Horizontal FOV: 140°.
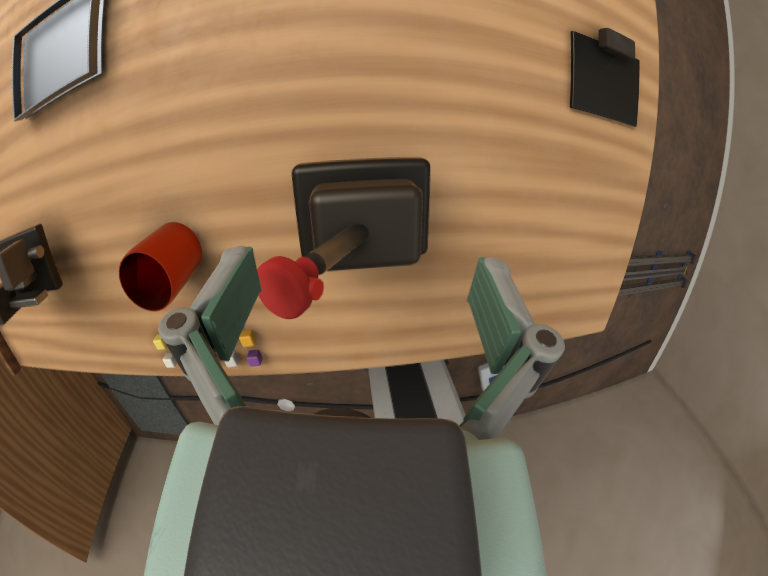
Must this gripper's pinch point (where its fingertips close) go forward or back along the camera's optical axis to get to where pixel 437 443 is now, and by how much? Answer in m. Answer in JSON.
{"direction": "back", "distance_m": 0.103}

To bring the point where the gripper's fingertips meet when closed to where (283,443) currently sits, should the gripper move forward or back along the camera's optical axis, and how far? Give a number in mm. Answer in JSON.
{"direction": "back", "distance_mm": 104}

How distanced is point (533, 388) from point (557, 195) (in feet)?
1.201

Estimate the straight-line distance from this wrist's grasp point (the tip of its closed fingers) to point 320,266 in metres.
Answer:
0.068

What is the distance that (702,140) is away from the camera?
108.0cm

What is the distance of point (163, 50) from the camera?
0.715 feet

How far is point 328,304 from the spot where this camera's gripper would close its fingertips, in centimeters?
28.4

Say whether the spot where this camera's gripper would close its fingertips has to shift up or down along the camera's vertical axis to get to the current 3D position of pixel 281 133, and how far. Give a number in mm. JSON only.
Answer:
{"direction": "up", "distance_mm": 159}

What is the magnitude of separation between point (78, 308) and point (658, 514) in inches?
108.26

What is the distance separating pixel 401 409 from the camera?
932 millimetres

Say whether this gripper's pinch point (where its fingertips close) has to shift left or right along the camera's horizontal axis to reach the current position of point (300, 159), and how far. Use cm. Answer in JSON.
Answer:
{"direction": "left", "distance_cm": 8.2}

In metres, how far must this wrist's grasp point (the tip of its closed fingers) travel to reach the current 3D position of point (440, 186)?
0.253

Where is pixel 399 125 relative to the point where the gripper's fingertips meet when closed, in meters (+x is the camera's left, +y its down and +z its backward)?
(-0.025, -0.169, -0.174)

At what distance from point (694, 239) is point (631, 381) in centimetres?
133.7

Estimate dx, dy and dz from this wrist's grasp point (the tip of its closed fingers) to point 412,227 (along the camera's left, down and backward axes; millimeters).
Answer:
(-31, -41, -109)

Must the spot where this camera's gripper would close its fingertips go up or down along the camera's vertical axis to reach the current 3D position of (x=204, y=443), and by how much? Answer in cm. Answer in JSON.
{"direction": "down", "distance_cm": 3.6}

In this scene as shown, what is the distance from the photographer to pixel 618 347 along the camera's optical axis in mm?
1830

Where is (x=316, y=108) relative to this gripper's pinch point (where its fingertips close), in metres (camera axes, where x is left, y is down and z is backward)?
(0.062, -0.182, -0.153)

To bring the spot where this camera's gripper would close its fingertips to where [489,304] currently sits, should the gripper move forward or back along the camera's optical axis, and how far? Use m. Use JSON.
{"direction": "back", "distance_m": 0.019}

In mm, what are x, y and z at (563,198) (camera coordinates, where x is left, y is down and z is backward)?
(-248, -124, -375)
